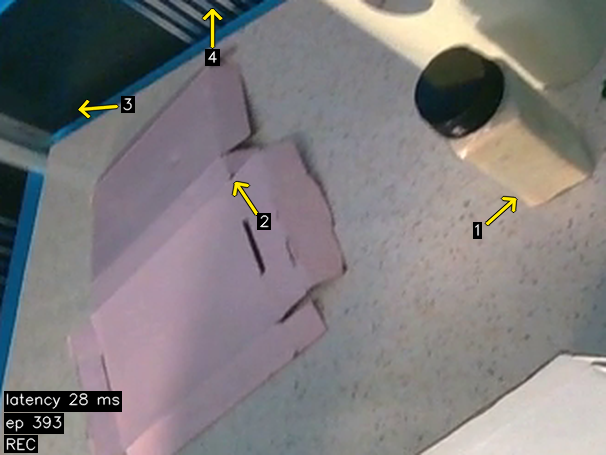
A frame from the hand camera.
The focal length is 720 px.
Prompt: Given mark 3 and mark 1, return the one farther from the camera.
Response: Mark 3 is deeper.

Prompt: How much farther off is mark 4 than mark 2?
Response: It's 156 mm farther away.

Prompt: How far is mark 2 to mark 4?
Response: It's about 241 mm.

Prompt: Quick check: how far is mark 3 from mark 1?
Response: I'd say 647 mm.

